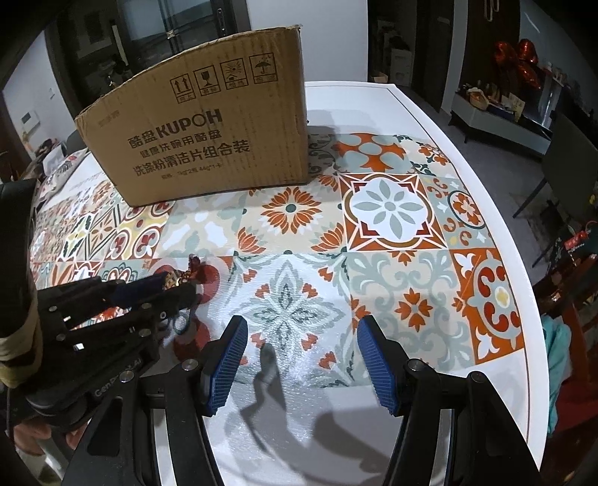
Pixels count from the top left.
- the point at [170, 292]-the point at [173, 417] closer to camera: The point at [173, 417]
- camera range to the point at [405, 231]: 182 mm
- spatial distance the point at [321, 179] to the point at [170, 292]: 173 mm
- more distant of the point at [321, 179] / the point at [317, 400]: The point at [321, 179]
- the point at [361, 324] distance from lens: 116 mm
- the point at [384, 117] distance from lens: 301 mm
